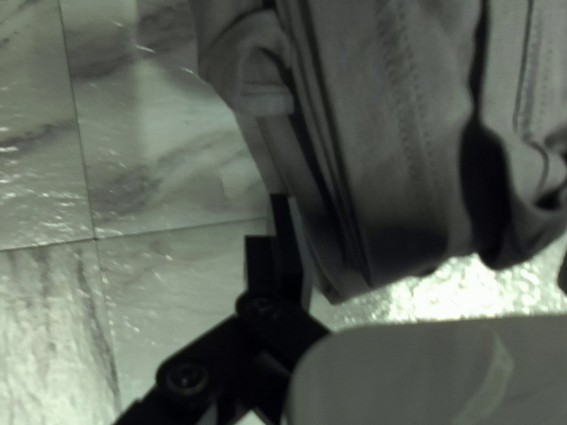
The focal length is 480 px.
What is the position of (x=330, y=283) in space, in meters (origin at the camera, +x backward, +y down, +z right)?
(-0.167, 0.024, 0.016)

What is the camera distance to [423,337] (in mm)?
78

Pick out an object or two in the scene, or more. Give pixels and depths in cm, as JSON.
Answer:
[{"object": "folded sweatshirt", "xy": [404, 126], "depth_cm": 14.6}]

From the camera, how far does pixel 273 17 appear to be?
0.137 meters

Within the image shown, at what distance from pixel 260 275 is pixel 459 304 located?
103 millimetres

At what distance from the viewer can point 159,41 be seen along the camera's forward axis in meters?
0.165

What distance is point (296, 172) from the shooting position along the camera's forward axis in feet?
0.513

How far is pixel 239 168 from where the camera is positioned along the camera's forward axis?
6.80 inches

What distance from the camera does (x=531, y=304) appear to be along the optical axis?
0.195 m

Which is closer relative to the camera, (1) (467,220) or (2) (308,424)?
(2) (308,424)

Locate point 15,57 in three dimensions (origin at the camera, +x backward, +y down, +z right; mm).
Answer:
(-157, -54, -92)

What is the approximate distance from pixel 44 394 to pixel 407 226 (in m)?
0.141

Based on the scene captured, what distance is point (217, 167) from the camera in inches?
6.75

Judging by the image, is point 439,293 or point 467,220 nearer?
point 467,220

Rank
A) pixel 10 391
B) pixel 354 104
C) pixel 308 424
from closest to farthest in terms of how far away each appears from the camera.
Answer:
pixel 308 424
pixel 354 104
pixel 10 391

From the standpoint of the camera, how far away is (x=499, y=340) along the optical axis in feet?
0.256

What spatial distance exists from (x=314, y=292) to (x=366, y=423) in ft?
0.375

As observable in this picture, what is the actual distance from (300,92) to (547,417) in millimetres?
103
